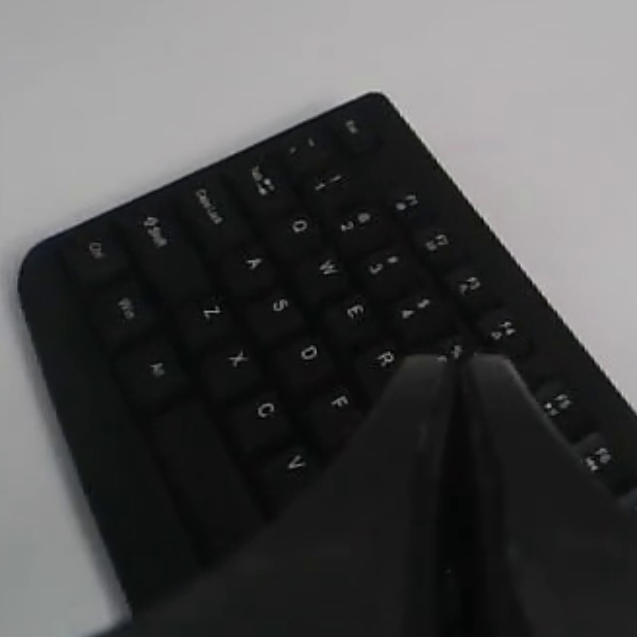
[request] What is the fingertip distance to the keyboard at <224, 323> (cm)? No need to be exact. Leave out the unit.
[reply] 19
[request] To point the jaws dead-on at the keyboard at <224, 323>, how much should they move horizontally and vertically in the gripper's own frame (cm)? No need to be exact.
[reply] left by 7, down by 6
